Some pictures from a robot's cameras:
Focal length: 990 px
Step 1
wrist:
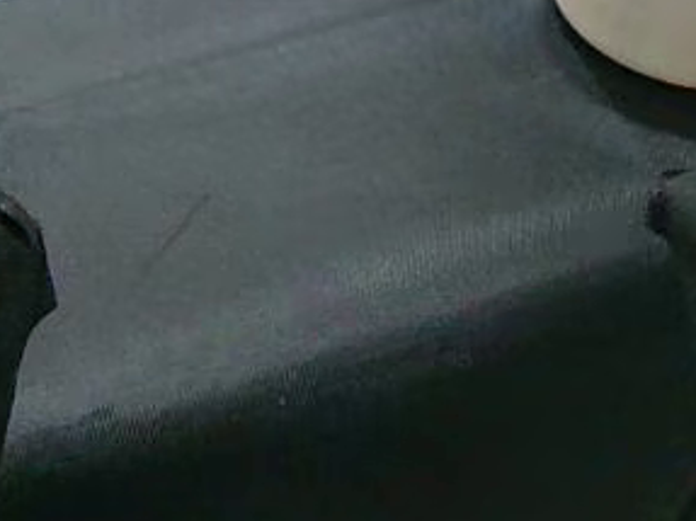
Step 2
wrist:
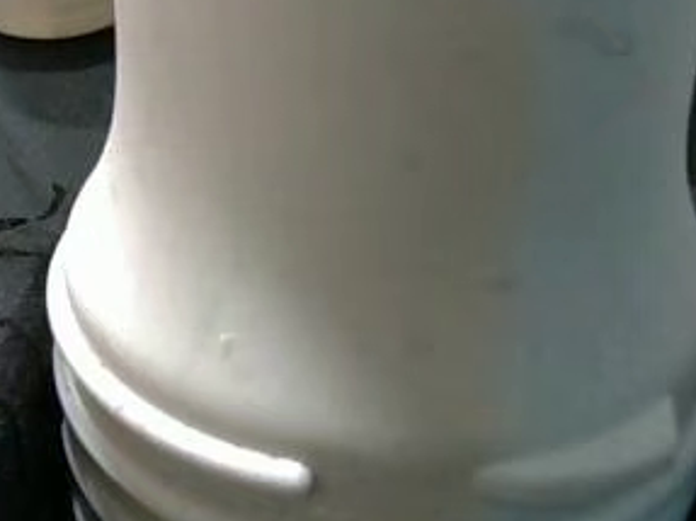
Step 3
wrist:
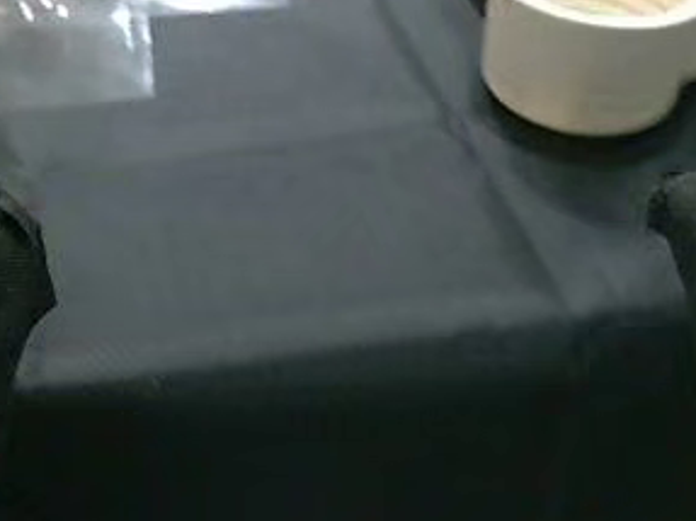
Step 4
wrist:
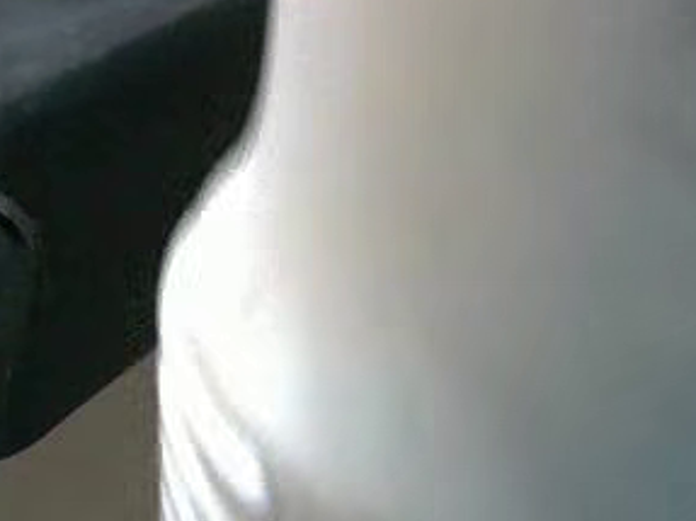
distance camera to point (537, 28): 0.061 m
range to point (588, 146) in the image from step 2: 0.056 m
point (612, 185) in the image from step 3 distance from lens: 0.252 m
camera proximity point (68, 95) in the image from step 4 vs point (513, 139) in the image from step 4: Point (513, 139) in the image from step 4
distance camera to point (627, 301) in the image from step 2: 0.061 m
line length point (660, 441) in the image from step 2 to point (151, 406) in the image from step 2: 0.031 m
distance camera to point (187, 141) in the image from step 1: 0.194 m
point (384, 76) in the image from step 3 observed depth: 0.284 m
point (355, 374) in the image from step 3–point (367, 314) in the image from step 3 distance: 0.014 m
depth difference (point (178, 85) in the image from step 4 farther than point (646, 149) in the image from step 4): 0.136 m
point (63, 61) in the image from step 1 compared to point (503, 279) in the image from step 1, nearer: Point (503, 279) in the image from step 1
